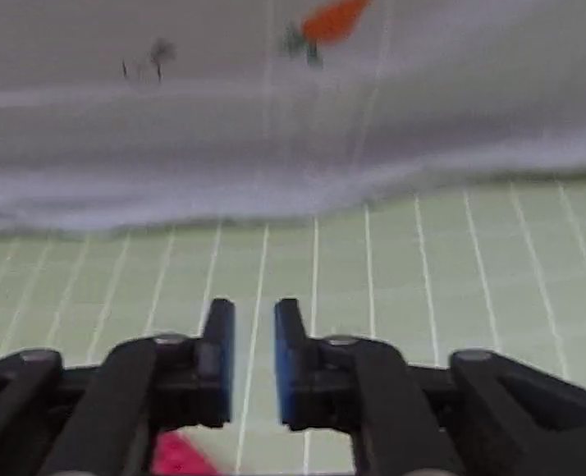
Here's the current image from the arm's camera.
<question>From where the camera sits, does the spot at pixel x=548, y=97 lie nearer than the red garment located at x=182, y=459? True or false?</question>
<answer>false</answer>
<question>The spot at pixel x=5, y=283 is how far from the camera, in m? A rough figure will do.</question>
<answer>0.48</answer>
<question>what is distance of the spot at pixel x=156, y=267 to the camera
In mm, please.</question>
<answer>461</answer>
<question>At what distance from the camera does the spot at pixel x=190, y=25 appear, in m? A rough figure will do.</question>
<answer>0.38</answer>
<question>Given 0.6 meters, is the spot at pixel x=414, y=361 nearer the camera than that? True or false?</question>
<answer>true</answer>
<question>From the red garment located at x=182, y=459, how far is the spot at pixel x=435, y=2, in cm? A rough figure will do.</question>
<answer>31</answer>
